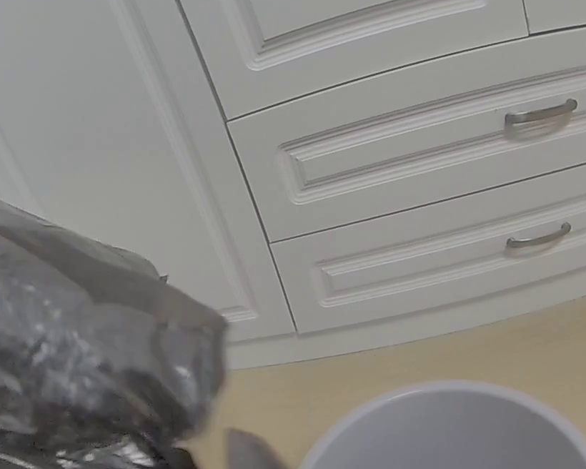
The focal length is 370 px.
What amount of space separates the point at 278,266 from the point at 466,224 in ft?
0.91

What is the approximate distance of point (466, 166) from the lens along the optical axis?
0.49 meters

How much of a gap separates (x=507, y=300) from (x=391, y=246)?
0.24 m

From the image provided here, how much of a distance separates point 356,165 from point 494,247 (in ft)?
0.83

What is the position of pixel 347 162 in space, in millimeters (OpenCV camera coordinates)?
(72, -91, 482)

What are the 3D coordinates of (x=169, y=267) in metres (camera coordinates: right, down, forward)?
(-0.190, 0.051, 0.555)

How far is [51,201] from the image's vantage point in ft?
1.61

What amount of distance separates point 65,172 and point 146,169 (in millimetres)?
131

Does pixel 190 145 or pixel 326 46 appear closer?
pixel 326 46

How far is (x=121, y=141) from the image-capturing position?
454 mm

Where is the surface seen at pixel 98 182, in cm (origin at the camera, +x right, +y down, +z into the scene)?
(-27.6, -7.8, 48.2)

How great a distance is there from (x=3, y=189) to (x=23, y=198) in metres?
0.04

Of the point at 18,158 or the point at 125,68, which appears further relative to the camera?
the point at 18,158

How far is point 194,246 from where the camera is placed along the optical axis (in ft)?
1.77

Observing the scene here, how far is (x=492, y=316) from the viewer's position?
0.62m

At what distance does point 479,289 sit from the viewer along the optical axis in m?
0.58

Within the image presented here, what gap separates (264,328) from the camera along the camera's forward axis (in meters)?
0.62

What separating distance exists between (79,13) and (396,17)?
38.2cm

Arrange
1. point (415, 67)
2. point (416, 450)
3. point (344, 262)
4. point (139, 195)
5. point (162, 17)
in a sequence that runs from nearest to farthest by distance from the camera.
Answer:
point (416, 450) → point (162, 17) → point (415, 67) → point (139, 195) → point (344, 262)

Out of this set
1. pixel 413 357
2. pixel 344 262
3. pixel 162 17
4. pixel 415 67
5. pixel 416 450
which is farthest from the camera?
pixel 413 357

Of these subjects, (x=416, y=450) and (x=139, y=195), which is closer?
(x=416, y=450)

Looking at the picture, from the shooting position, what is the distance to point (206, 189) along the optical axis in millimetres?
493

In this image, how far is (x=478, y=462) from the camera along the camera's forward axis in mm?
311
